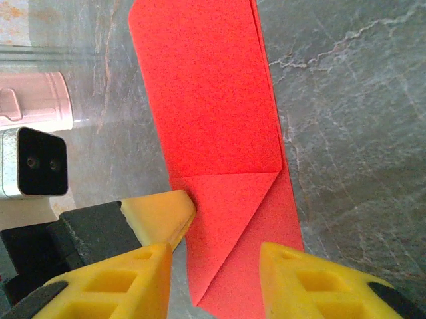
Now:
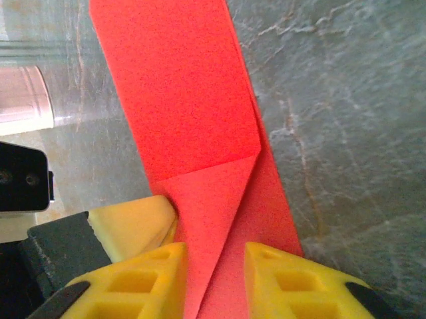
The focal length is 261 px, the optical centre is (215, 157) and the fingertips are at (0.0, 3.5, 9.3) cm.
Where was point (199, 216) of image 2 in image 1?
[217, 212]
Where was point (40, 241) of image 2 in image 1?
[73, 225]
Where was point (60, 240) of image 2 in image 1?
[93, 224]
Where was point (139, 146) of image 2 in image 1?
[164, 146]
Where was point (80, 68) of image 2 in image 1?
[107, 78]
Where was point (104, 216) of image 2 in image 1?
[135, 206]
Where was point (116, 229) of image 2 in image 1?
[146, 218]
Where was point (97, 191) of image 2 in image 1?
[113, 188]
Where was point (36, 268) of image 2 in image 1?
[67, 249]
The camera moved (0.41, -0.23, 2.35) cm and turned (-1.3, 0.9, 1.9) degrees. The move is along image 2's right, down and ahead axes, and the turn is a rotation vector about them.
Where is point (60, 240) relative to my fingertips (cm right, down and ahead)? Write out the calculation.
Match in image 1: (93, 224)
Lens distortion: small
Without the rotation = (93, 224) rotated by (1.3, -0.9, -1.9) degrees = (91, 222)
Parallax in x = 91 - 60 = 31 px
Pixels from centre = 91 - 215 = -124 px
Depth = (focal length * move right - pixels from centre * move ahead) / parallax = (261 * 0.41 - (-124) * 2.35) / 31 = (107.01 - (-291.4)) / 31 = 398.41 / 31 = 12.9 cm
Right of the camera = (x - centre x) * depth / focal length = (60 - 215) * 12.9 / 261 = -7.7 cm
Down from the camera = (y - centre y) * depth / focal length = (240 - 157) * 12.9 / 261 = 4.1 cm
Offset = (right, down, depth) - fingertips = (-7.7, 4.1, 12.9) - (0.0, 3.5, 9.3) = (-7.7, 0.6, 3.6) cm
Between the fingers? no
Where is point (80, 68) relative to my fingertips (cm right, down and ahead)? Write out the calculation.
Match in image 1: (107, 78)
Lens distortion: small
Without the rotation = (107, 78) rotated by (1.3, -0.9, -1.9) degrees = (99, 75)
Parallax in x = 99 - 80 = 19 px
Pixels from centre = 99 - 215 = -116 px
Depth = (focal length * move right - pixels from centre * move ahead) / parallax = (261 * 0.41 - (-116) * 2.35) / 19 = (107.01 - (-272.6)) / 19 = 379.61 / 19 = 20.0 cm
Right of the camera = (x - centre x) * depth / focal length = (80 - 215) * 20.0 / 261 = -10.3 cm
Down from the camera = (y - centre y) * depth / focal length = (68 - 157) * 20.0 / 261 = -6.8 cm
Offset = (right, down, depth) - fingertips = (-10.3, -6.8, 20.0) - (0.0, 3.5, 9.3) = (-10.3, -10.3, 10.7) cm
Between the fingers? no
